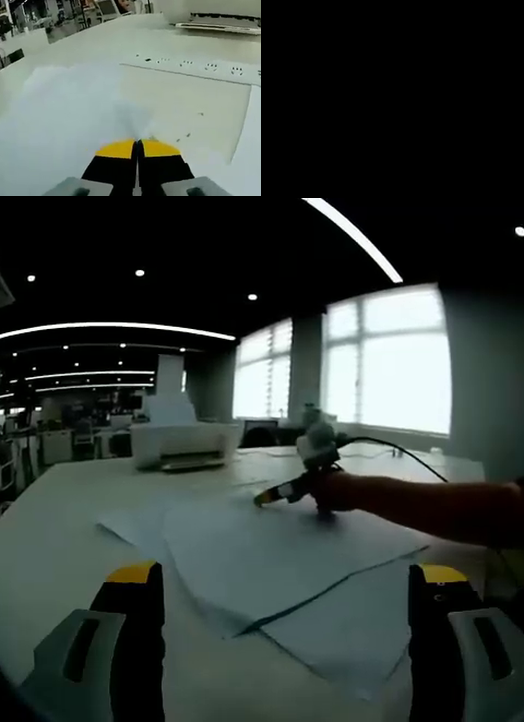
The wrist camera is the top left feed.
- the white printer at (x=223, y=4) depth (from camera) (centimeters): 35
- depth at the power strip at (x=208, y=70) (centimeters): 22
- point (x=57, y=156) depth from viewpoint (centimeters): 14
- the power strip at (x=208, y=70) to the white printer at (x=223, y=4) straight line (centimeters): 31
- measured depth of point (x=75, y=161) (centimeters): 13
